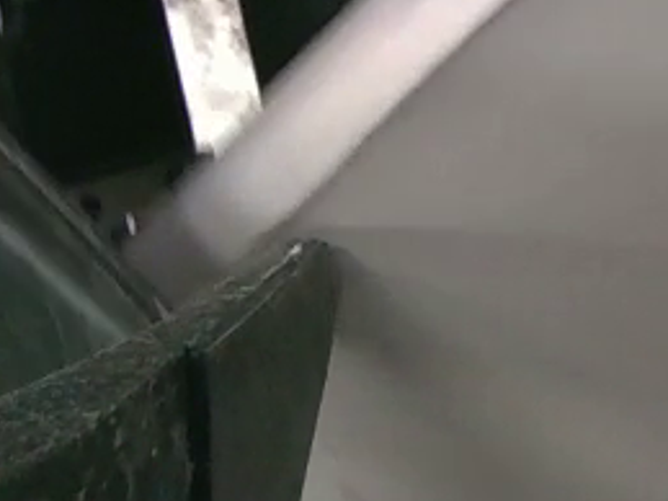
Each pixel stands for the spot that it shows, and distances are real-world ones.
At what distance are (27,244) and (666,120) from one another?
0.073 metres

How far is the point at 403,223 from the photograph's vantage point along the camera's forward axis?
0.477 feet

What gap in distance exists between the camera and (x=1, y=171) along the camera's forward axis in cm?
14.2

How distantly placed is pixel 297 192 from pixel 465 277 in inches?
0.95

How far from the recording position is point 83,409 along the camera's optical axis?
3.82 inches

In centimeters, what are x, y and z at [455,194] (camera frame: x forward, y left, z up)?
(14.1, -1.5, 0.7)

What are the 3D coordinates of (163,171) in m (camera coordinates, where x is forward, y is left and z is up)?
(0.233, 0.032, 0.016)

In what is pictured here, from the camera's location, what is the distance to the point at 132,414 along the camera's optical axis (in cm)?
9.6

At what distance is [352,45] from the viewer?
143 millimetres

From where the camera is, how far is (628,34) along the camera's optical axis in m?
0.123

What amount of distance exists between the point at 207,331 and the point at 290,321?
0.066 feet

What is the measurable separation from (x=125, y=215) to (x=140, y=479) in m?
0.133

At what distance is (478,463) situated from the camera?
161mm

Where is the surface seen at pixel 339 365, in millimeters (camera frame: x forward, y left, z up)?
(162, -2, -16)

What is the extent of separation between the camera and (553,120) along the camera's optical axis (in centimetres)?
13.1

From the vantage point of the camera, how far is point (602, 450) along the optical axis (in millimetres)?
151
